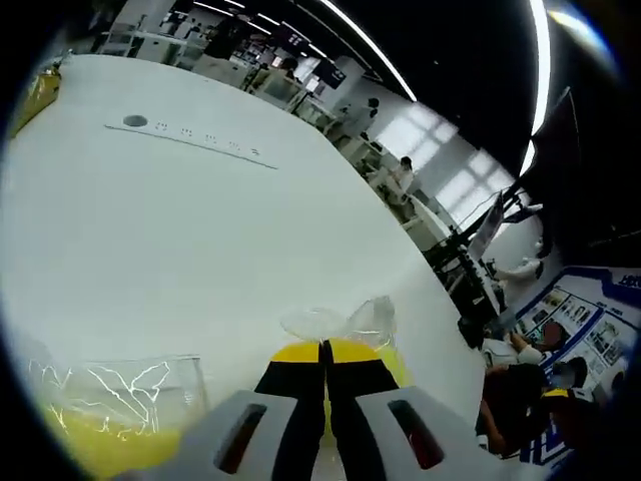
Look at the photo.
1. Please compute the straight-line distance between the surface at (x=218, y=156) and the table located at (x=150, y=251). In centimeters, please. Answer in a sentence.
The surface at (x=218, y=156) and the table located at (x=150, y=251) sit about 18 cm from each other.
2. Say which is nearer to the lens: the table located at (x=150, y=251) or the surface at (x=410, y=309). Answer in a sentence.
Comparing the table located at (x=150, y=251) with the surface at (x=410, y=309), the nearer to the camera is the table located at (x=150, y=251).
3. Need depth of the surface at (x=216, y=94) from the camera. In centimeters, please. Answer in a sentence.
The surface at (x=216, y=94) has a depth from the camera of 44 cm.
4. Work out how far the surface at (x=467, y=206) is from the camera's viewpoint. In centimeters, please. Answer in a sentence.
From the viewpoint of this photo, the surface at (x=467, y=206) is 361 cm away.
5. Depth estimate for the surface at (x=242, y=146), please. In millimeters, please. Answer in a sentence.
The estimated depth of the surface at (x=242, y=146) from the camera is 315 mm.
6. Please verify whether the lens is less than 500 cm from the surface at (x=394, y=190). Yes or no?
Yes.
